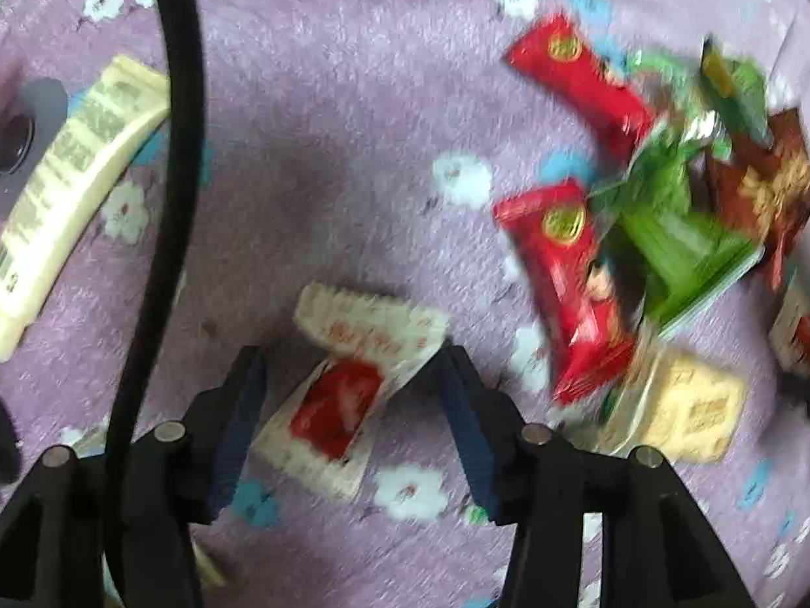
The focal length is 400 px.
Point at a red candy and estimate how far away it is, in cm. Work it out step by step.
Location: (334, 408)
Edges: (310, 388), (363, 418)
Size in pixels = √((363 − 310)² + (418 − 388)²) = 61 px
Real size ≈ 1.9 cm
Depth = focal length × real size / size in pixels = 400 × 1.9 / 61 = 12.5 cm
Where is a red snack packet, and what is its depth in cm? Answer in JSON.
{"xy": [548, 224], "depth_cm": 12.1}
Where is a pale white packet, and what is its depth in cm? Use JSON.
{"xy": [392, 334], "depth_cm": 12.3}
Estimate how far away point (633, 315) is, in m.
0.119
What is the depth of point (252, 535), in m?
0.124
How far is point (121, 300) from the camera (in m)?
0.139
